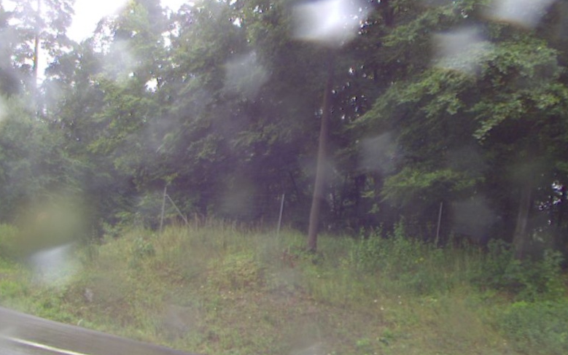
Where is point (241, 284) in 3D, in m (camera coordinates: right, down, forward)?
(-1.02, 2.46, 16.99)

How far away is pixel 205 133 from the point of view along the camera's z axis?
27.9 meters

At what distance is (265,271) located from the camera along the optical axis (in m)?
16.7

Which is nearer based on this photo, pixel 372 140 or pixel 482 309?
pixel 482 309

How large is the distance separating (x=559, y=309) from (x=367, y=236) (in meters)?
9.59

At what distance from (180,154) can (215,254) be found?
7.04 m

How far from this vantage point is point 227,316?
15510 mm

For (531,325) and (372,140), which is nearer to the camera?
(531,325)

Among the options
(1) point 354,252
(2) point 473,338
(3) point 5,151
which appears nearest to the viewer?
(2) point 473,338

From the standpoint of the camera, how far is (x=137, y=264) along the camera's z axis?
757 inches

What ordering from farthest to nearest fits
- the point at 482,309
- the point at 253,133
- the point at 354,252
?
the point at 253,133 > the point at 354,252 > the point at 482,309

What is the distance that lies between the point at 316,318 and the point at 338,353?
1.47 m

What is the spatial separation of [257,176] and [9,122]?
99.2 ft

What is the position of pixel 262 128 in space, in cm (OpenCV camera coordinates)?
(-69, -144, 2301)

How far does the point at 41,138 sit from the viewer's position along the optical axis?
165 ft

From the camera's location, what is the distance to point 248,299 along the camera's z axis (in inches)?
644

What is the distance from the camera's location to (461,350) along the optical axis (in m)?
13.3

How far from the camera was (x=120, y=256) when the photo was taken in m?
20.4

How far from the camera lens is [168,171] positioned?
1047 inches

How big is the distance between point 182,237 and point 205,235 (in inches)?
30.2

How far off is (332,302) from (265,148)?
10.2 m

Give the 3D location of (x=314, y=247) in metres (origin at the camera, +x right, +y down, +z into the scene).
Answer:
(0.83, 1.88, 19.91)

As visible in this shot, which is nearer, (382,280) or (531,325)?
(531,325)
